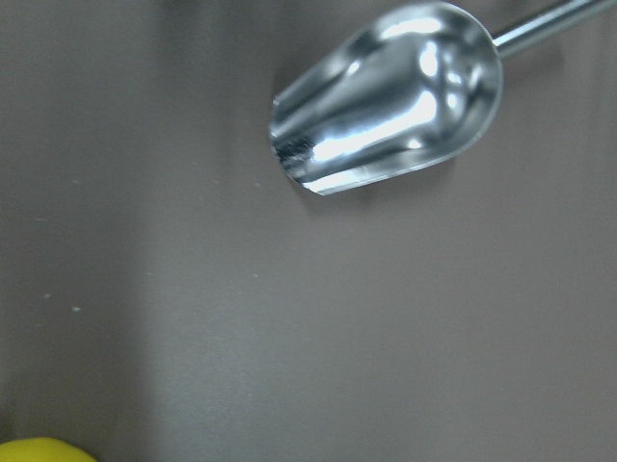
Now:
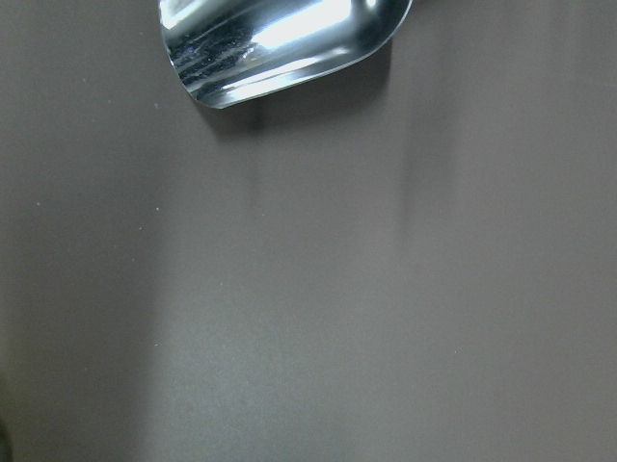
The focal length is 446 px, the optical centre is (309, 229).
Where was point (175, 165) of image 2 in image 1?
[271, 236]
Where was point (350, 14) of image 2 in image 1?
[434, 117]
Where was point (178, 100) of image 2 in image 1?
[275, 180]
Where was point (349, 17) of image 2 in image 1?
[433, 119]
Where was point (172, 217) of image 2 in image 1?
[265, 281]
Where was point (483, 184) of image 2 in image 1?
[527, 254]
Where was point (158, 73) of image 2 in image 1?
[260, 155]
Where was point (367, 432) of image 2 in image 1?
out of view
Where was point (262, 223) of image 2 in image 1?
[342, 287]
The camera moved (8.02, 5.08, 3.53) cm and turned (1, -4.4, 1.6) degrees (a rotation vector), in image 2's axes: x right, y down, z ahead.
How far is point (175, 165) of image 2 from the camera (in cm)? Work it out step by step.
Match in image 1: (271, 236)
Lens distortion: small
With the camera's turn undone = (271, 236) rotated by (-1, 4.4, -1.6) degrees = (306, 244)
Shift in x = 306 - 175 = 131 px
Pixels from centre = 306 - 309 = -3 px
Depth = (focal length × move right - pixels from centre × move ahead) / shift = (446 × 8.02 - (-3) × 3.53) / 131 = (3576.92 - (-10.59)) / 131 = 3587.51 / 131 = 27.4 cm
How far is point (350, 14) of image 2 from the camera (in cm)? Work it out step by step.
Match in image 1: (434, 117)
Lens distortion: small
With the camera's turn undone = (434, 117) rotated by (-1, 4.4, -1.6) degrees = (468, 119)
Shift in x = 468 - 350 = 118 px
Pixels from centre = 468 - 309 = 159 px
Depth = (focal length × move right - pixels from centre × move ahead) / shift = (446 × 8.02 - 159 × 3.53) / 118 = (3576.92 - 561.27) / 118 = 3015.65 / 118 = 25.6 cm
